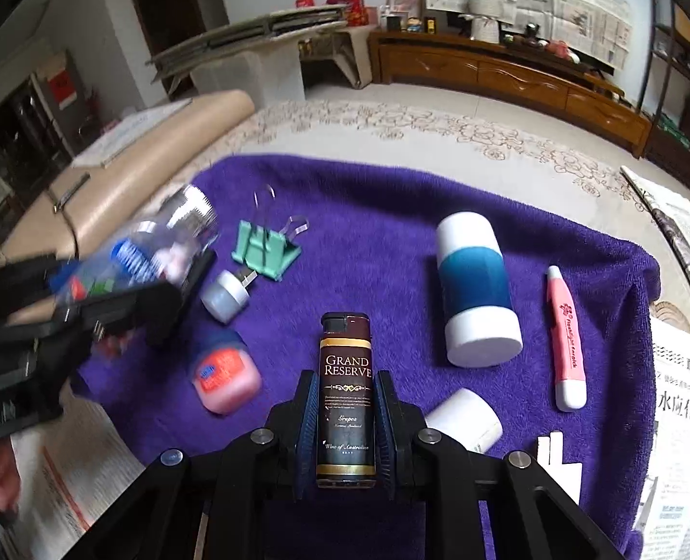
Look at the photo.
The point at (333,288) appears at a camera distance of 17.2 cm.
Ranking the point at (294,540) and the point at (569,122) by depth, the farther comes out as the point at (569,122).
The camera sees the point at (271,422) at a depth of 8.3 cm.
Relative to the camera, the point at (181,389) sits at a depth of 14.4 cm.
Relative to the camera, the point at (416,370) sits at a depth of 13.6 cm.
The distance from the camera to the point at (531,119) is 125.0 cm.
